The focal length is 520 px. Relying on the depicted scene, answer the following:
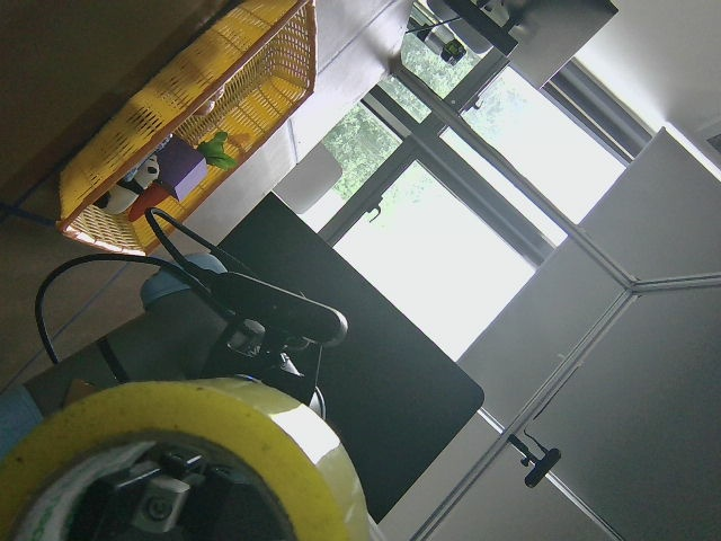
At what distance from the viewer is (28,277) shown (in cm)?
71.7

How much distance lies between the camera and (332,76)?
1.12 metres

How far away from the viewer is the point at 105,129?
59.6cm

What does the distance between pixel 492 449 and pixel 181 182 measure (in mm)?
1080

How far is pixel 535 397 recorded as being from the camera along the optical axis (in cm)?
142.3

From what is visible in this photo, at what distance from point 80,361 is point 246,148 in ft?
1.69

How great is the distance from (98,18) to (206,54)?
0.15 m

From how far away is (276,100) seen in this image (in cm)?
85.7

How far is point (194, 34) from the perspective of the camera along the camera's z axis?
604 millimetres

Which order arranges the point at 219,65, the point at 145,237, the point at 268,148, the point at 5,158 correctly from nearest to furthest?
the point at 5,158, the point at 219,65, the point at 145,237, the point at 268,148

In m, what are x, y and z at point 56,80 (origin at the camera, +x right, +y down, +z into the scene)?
(-0.283, -0.179, 0.485)

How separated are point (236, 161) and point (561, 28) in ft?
2.59

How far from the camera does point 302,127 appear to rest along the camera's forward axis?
1.21m

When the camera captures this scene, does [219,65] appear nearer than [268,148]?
Yes

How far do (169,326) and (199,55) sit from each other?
34.4cm

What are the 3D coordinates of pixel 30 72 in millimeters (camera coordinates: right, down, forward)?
(-287, -175, 454)

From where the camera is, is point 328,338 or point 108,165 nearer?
point 328,338

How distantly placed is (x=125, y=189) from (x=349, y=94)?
80.4 cm

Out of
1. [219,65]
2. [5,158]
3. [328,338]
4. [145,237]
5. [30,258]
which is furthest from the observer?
[145,237]

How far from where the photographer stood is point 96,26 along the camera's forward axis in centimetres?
47.5

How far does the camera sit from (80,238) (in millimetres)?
611

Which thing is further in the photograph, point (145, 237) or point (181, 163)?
point (145, 237)

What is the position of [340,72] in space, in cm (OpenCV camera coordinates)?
(-4.4, -43.7, 113.9)
